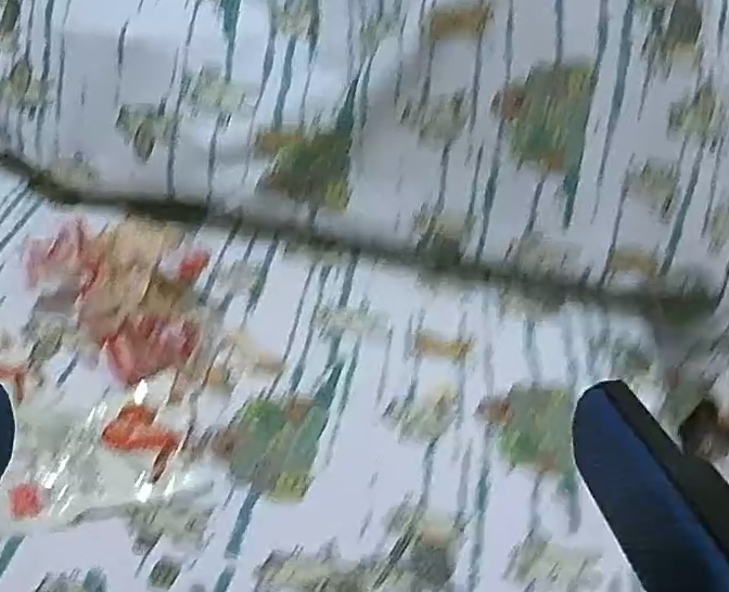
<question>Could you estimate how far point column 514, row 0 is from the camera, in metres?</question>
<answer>about 0.35 metres</answer>
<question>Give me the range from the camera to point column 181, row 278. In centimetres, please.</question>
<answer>about 41 centimetres</answer>
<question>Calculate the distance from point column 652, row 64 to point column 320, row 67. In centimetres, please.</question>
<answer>about 22 centimetres</answer>
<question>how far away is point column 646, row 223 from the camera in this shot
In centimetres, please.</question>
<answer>about 42 centimetres</answer>
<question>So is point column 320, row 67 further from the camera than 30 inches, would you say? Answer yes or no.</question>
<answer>no</answer>
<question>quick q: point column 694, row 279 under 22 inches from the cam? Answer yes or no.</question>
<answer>yes</answer>
